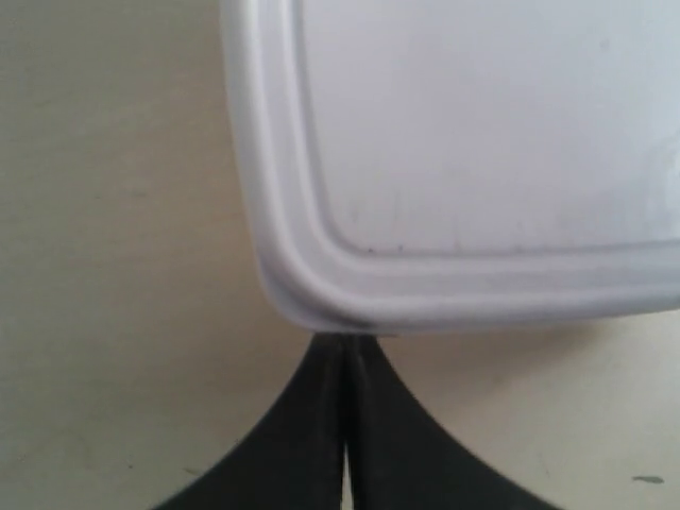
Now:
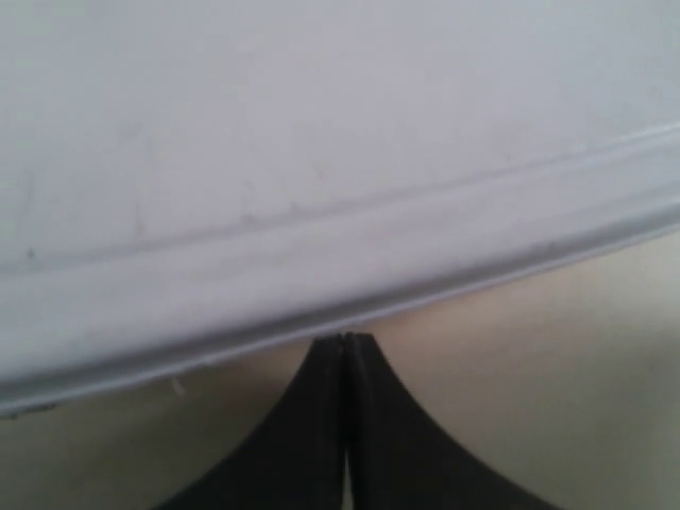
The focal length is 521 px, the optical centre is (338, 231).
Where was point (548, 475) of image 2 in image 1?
out of view
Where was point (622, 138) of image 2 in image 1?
out of view
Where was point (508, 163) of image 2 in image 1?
out of view
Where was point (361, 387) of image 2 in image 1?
on the gripper
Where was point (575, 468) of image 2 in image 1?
out of view
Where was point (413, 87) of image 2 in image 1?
out of view
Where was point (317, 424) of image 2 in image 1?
on the gripper
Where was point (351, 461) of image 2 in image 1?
on the gripper
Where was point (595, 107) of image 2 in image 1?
out of view
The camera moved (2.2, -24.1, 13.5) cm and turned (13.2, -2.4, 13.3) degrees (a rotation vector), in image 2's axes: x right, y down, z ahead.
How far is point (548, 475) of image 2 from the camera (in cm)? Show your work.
In image 1: out of view, so can't triangulate
Depth by eye ≈ 13.8 cm
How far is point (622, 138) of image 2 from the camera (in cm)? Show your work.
In image 1: out of view, so can't triangulate
Depth by eye ≈ 18.7 cm
